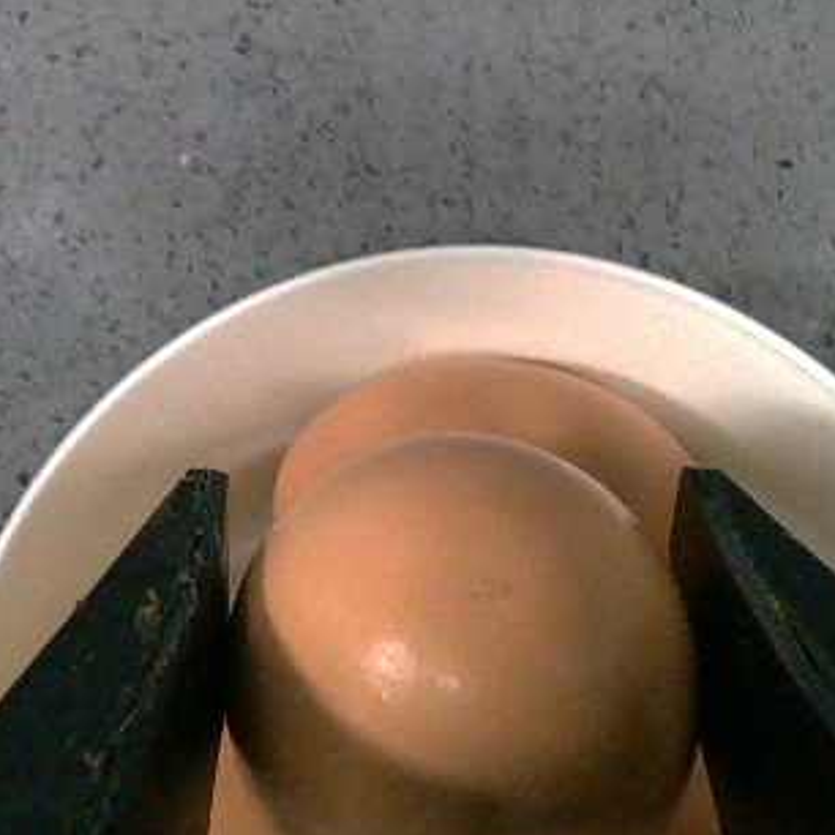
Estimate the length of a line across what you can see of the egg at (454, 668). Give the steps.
Physical size ~ 3.7 cm
Edges: (233, 668), (694, 668)
Size in pixels = 694 - 233 = 461 px
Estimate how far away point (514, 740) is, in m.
0.078
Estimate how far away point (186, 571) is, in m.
0.082
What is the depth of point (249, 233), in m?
0.201
